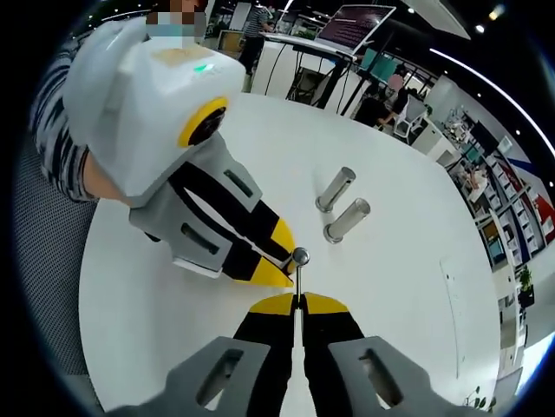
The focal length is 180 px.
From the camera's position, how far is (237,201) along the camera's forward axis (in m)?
0.123

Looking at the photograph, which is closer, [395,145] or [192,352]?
[192,352]

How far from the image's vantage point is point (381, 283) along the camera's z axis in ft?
0.675

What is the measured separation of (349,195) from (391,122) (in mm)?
2245

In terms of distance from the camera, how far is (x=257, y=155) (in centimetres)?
25.9

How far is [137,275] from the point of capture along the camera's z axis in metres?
0.123

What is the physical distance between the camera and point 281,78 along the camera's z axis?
154.9 cm

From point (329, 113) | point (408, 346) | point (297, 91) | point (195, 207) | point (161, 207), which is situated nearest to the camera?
point (161, 207)

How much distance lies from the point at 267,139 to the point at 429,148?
10.596ft

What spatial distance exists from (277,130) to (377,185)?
21.4 cm

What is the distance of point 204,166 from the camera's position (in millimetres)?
107

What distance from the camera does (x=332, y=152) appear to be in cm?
33.1

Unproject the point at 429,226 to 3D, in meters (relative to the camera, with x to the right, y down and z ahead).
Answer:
(0.312, 0.031, 0.323)

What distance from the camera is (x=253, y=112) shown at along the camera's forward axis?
329 millimetres

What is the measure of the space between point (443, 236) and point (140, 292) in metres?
0.557

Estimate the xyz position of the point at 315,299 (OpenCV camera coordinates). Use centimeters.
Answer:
(1.5, 5.2, 10.0)

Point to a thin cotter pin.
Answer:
(299, 280)

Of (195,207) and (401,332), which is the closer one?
(195,207)
